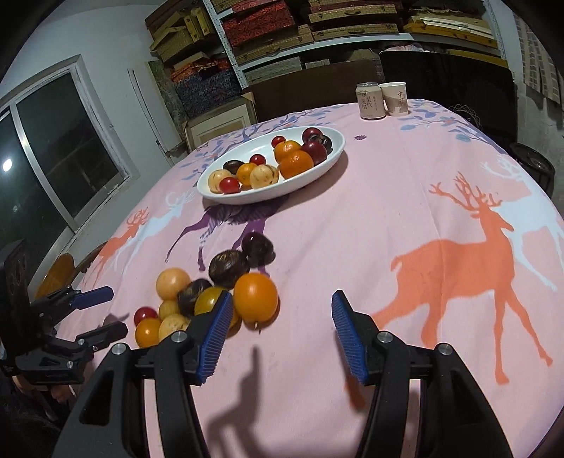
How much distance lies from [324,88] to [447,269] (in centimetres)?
135.9

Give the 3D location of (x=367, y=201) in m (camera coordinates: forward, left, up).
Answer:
(0.231, -0.094, 0.044)

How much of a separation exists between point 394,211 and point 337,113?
17.70 inches

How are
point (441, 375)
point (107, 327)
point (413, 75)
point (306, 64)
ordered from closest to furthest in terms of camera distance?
point (441, 375)
point (107, 327)
point (413, 75)
point (306, 64)

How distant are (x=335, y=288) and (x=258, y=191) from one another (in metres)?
0.144

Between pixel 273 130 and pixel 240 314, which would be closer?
pixel 240 314

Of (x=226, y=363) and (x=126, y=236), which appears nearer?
(x=226, y=363)

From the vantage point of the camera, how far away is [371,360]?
0.066 meters

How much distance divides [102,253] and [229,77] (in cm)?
149.6

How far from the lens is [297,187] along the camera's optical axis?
26.5 centimetres

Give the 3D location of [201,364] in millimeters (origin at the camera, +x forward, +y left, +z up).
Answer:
(65, 30, -45)

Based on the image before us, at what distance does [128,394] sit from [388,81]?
1.411m

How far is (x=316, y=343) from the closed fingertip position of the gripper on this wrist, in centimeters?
4.5

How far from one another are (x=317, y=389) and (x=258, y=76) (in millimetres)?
1614

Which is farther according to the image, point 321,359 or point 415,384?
point 321,359

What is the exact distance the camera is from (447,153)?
0.240 metres

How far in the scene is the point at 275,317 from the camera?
0.554ft

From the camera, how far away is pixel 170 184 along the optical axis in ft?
1.649

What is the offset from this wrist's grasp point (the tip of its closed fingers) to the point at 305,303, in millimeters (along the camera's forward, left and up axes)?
(40, -16, -15)

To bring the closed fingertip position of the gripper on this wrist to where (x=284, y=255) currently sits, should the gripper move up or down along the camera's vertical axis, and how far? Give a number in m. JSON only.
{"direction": "up", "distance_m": 0.022}

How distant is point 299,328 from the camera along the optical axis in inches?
6.08

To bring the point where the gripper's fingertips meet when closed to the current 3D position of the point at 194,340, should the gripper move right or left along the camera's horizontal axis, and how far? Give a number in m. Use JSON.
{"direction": "left", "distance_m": 0.037}

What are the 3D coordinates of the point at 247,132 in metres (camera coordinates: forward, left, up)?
(0.632, 0.117, 0.347)

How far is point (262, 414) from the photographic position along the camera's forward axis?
111mm

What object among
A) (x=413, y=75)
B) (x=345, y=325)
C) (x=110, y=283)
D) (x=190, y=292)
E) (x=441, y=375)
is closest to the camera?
(x=441, y=375)

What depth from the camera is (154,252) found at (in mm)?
303

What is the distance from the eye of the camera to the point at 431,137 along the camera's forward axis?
28.8 centimetres
